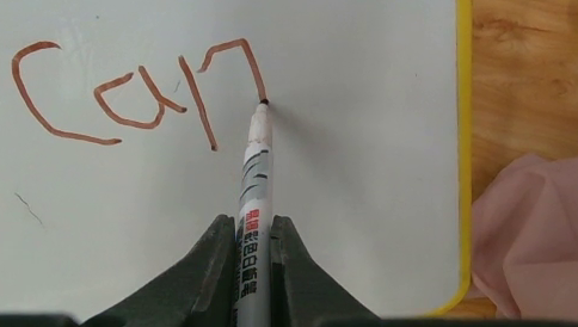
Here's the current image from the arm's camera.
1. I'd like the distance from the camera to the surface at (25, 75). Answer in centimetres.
About 18.2 cm.
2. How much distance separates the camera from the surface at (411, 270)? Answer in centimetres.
Roughly 26.0 cm from the viewpoint.
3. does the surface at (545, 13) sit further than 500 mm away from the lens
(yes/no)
No.
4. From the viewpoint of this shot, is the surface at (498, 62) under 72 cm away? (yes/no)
Yes.
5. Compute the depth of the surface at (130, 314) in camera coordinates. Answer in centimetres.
About 7.8 cm from the camera.
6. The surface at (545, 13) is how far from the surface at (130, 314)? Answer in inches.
I get 14.7 in.
